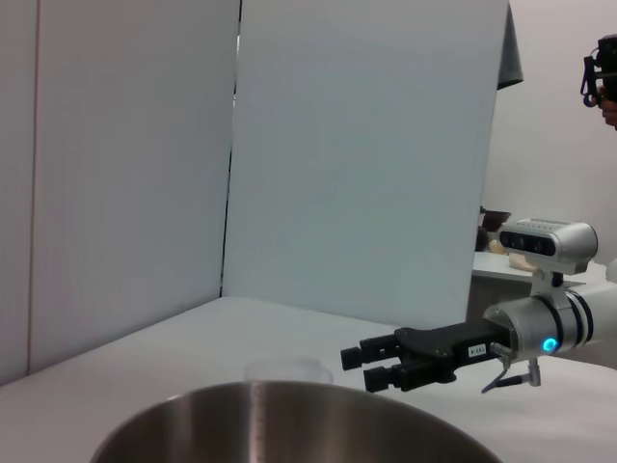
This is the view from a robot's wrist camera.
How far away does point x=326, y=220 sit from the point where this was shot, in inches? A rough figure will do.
About 36in

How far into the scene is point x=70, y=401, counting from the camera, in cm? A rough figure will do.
About 56cm

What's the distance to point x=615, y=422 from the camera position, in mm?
About 609mm

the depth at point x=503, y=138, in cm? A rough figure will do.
About 271cm

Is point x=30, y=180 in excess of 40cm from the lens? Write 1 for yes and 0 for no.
1

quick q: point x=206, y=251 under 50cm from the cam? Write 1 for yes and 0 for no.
0

